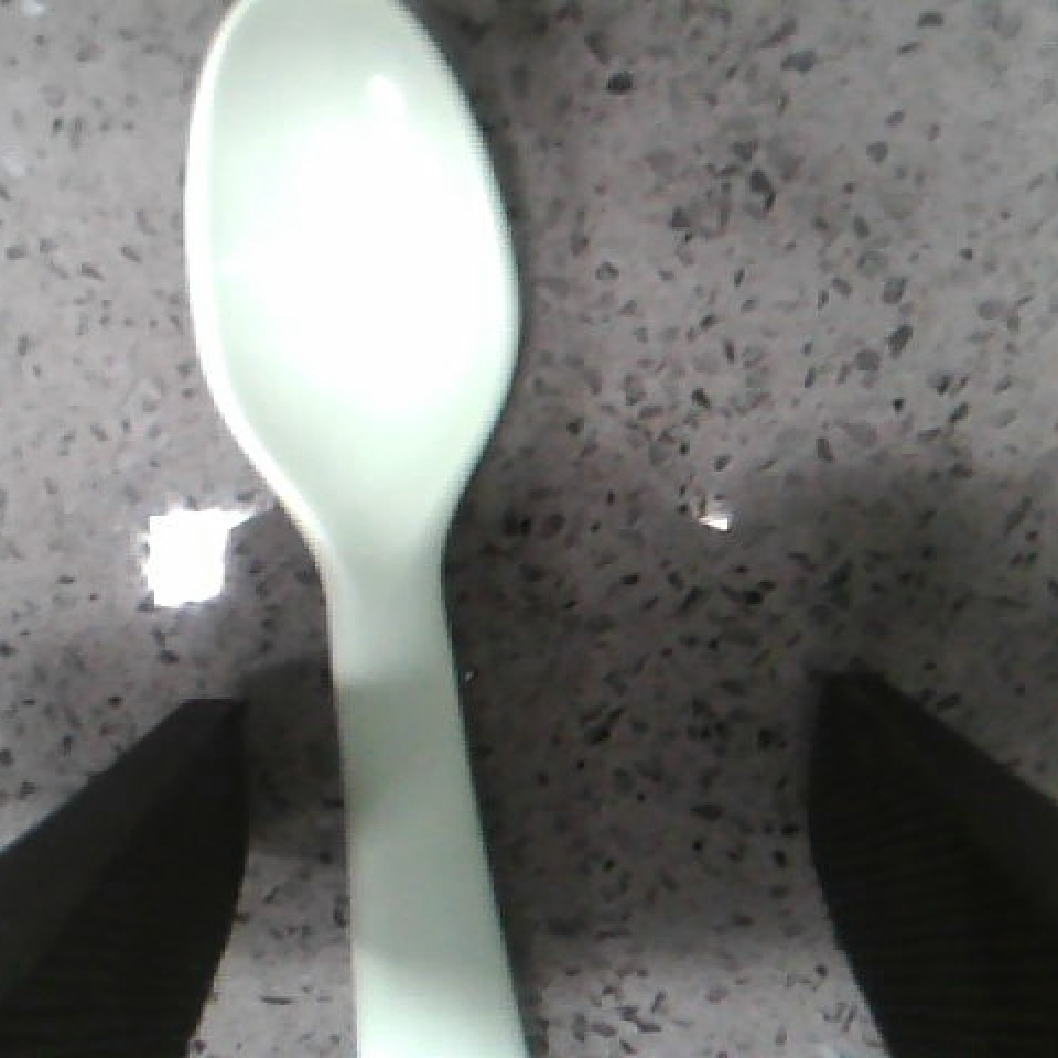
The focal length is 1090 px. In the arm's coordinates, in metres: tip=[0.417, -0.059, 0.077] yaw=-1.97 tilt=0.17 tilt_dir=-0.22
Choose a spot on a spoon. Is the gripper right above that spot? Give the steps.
Spoon: pixel (351, 258)
Going straight down, the gripper lands at: (528, 732)
Offset right in the image ≈ -0.019 m
Offset up in the image ≈ 0.053 m
Image right, in the arm's axes = (cos(yaw), sin(yaw)) = (cos(-1.97), sin(-1.97)) = (-0.389, -0.921)
Image up, in the arm's axes = (-sin(yaw), cos(yaw)) = (0.921, -0.389)
Move = offset right × image right + offset up × image up = -0.019 × (-0.389, -0.921) + 0.053 × (0.921, -0.389) = (0.056, -0.003) m
New position = tip + move = (0.417, -0.059) + (0.056, -0.003) = (0.473, -0.062) m
Length of the move = √(0.056² + (-0.003)²) = 0.056 m
Lined up (within 0.02 m)? 0.056 ≥ 0.02, so no
